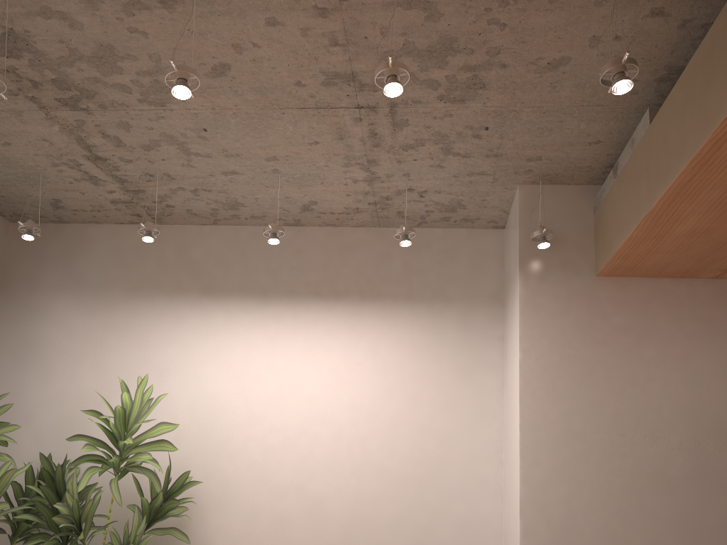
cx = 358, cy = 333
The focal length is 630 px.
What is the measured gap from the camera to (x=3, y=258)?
16.6ft

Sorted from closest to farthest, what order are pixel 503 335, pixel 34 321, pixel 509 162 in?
pixel 509 162, pixel 503 335, pixel 34 321

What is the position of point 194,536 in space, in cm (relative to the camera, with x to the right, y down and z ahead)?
(-115, 142, 438)

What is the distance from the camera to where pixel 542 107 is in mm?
3176

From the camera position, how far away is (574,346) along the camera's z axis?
371cm

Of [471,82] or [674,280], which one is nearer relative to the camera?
[471,82]

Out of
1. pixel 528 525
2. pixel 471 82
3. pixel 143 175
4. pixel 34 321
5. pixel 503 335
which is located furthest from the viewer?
pixel 34 321

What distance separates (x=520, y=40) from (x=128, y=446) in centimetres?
313

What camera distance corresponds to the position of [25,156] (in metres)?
4.00

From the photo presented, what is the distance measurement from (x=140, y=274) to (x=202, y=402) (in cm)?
115

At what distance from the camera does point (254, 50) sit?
2878 millimetres

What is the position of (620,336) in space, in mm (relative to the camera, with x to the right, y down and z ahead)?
(1546, 20, 3698)

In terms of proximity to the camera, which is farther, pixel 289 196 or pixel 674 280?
pixel 289 196

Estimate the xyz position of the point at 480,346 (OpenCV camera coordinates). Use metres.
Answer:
(0.87, 0.10, 4.49)

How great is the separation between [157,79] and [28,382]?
2.78 m

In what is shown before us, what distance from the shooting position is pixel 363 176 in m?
4.00

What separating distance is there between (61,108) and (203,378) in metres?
2.04

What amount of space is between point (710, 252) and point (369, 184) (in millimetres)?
2030

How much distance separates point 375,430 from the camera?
14.5 ft

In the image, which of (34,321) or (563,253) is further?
(34,321)

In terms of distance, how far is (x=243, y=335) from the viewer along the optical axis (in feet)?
15.4

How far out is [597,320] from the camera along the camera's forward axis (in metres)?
3.74

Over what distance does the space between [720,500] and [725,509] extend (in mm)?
51
